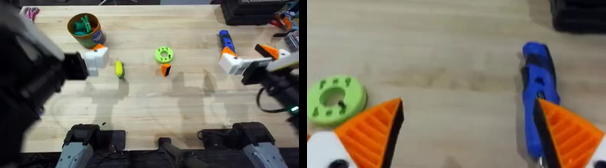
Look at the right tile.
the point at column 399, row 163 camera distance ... 386mm
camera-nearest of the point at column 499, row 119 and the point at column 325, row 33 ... the point at column 499, row 119
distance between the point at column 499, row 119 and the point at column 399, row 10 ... 310mm
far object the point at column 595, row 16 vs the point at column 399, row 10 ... the point at column 399, row 10
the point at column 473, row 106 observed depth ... 435mm
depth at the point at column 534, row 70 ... 427mm
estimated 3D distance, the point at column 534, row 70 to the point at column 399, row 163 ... 243mm
